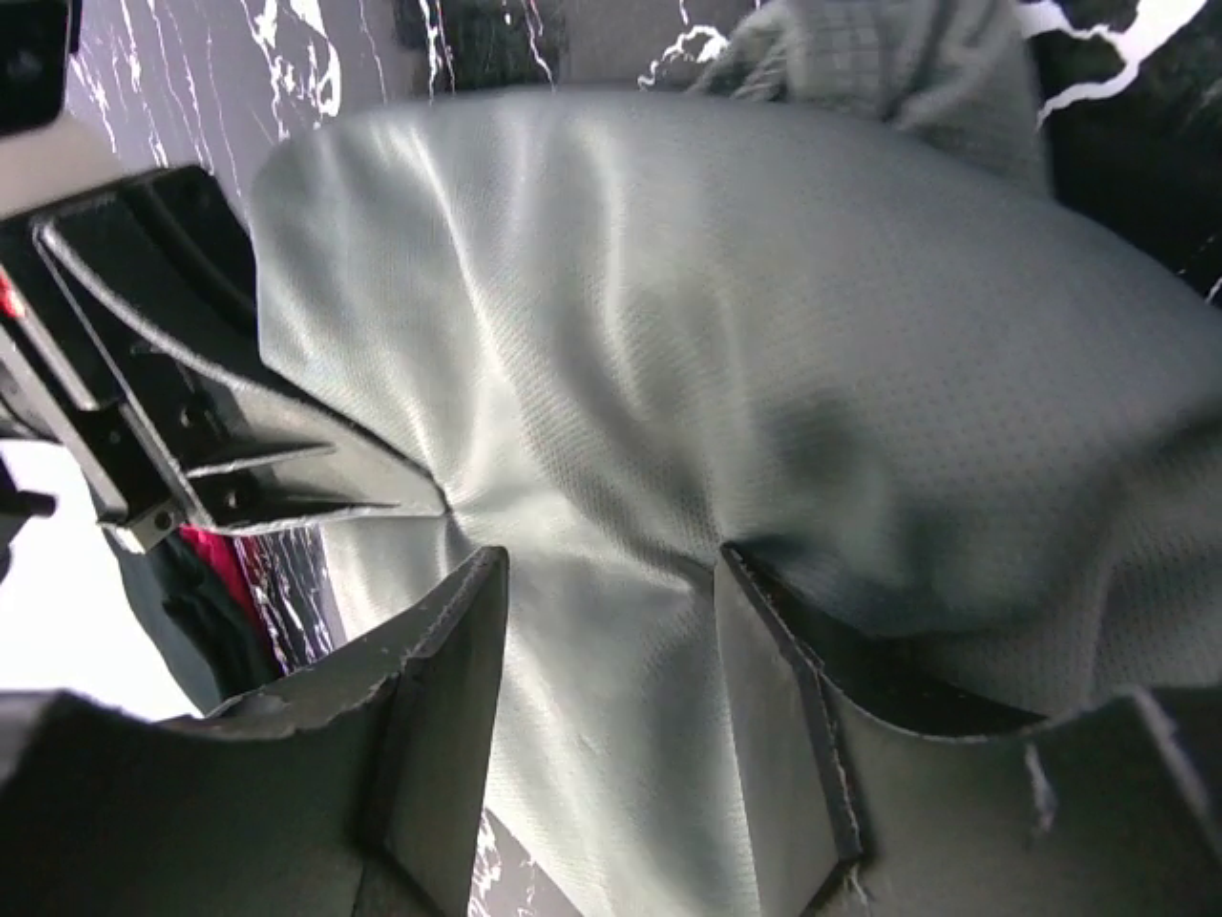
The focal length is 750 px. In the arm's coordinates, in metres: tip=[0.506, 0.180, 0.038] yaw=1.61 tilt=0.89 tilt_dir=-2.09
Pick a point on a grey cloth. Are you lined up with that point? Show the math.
Grey cloth: pixel (659, 329)
Where the gripper would land if lowered vertically: (629, 553)
Gap right in the picture ≈ 0.008 m
Gap up in the picture ≈ 0.049 m
Picture right, in the arm's axes = (cos(yaw), sin(yaw)) = (cos(1.61), sin(1.61)) = (-0.039, 0.999)
Picture up, in the arm's axes = (-sin(yaw), cos(yaw)) = (-0.999, -0.039)
Move = gap right × picture right + gap up × picture up = 0.008 × (-0.039, 0.999) + 0.049 × (-0.999, -0.039) = (-0.049, 0.006) m
Target = tip + move = (0.506, 0.180) + (-0.049, 0.006) = (0.457, 0.186) m
Length of the move = √((-0.049)² + 0.006²) = 0.049 m
Lined up (within 0.02 m)? 0.049 ≥ 0.02, so no
